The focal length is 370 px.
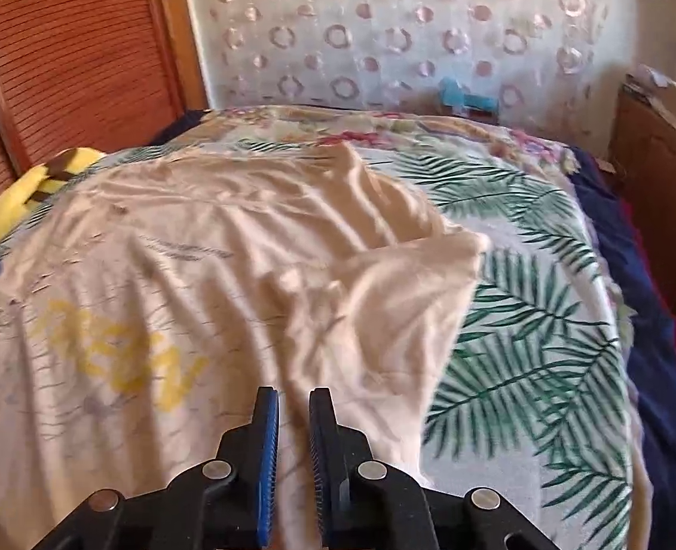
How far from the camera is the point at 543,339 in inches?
8.77

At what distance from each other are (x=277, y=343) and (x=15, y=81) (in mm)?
976

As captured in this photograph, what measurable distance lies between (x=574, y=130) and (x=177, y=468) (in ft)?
7.146

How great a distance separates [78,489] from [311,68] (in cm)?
212.8

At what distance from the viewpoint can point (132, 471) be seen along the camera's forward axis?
6.40 inches

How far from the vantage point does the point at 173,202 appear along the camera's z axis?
1.235ft

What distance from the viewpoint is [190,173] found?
42.3 cm

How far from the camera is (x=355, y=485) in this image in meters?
0.076

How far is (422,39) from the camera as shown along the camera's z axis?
1.596 metres

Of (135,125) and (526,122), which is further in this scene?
(526,122)

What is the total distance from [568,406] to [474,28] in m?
1.930

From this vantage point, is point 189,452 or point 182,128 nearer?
point 189,452

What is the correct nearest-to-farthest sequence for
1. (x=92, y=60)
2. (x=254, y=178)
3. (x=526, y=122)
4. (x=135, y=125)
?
(x=254, y=178) < (x=92, y=60) < (x=135, y=125) < (x=526, y=122)

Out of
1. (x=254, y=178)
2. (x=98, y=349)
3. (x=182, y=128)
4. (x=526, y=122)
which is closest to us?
(x=98, y=349)

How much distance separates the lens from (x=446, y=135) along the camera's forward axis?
3.716ft

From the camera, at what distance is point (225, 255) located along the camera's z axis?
0.982ft

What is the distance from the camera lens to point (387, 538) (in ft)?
0.195

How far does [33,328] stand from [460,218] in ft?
1.331

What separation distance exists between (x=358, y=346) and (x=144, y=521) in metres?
0.172

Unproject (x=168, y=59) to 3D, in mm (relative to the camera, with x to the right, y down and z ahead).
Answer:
(-582, -805, 1083)

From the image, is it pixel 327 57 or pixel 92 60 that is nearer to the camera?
pixel 92 60

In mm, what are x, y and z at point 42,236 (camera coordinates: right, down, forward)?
(-373, -60, 362)

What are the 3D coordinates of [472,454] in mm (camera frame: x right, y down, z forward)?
(74, 93, 171)
